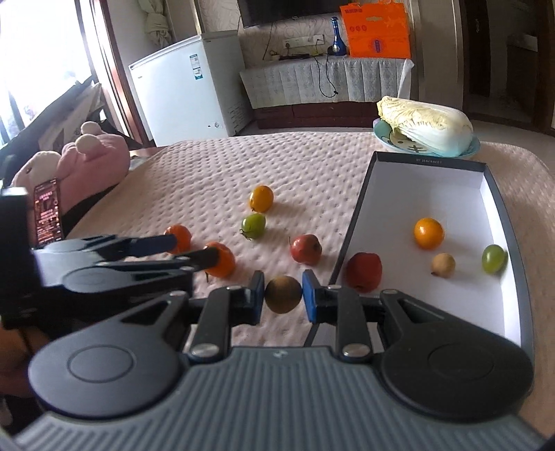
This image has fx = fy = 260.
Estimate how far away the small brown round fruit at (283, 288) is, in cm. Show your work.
True span ≈ 2.0 cm
Endpoints: (283, 275), (283, 314)
Span in pixels = 314 - 275 = 39 px
Distance from the camera = focal length * true span / span in pixels = 260 * 2.0 / 39 = 13.3 cm
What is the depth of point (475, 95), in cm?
212.1
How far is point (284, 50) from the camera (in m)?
1.875
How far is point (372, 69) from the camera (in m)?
1.387
